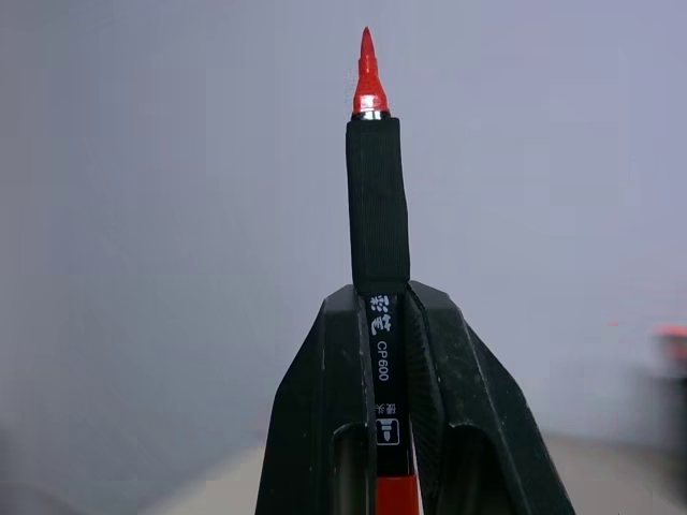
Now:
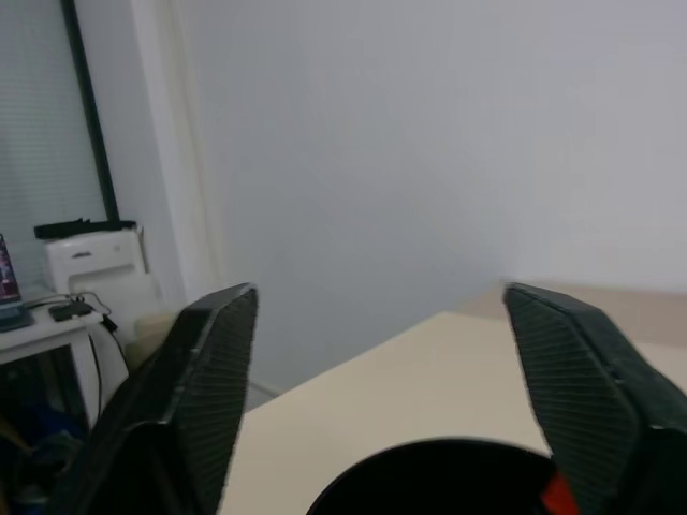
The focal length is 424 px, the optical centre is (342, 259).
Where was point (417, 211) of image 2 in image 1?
[250, 311]
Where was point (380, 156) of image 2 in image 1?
[216, 249]
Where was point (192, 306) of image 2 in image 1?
on the gripper
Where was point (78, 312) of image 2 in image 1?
out of view
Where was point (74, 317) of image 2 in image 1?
out of view
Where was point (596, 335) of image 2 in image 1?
on the gripper
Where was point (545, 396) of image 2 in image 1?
on the gripper
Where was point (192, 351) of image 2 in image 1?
on the gripper
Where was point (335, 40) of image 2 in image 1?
[178, 124]
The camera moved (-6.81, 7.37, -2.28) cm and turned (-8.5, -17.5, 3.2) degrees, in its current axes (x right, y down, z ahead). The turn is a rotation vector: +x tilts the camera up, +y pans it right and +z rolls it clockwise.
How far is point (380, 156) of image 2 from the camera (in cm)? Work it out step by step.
In image 1: (216, 249)
Lens distortion: small
Without the rotation = (216, 249) rotated by (8.5, 17.5, -3.2) degrees = (346, 190)
Shift in x = 346 - 380 = -34 px
Pixels from centre = 346 - 342 = 4 px
Depth = (focal length * move right - pixels from centre * move ahead) / shift = (424 * (-6.81) - 4 * (-2.28)) / (-34) = (-2887.44 - (-9.12)) / (-34) = -2878.32 / (-34) = 84.7 cm
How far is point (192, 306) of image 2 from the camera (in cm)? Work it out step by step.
In image 1: it moves with the camera, so can't triangulate
Depth: about 8.0 cm
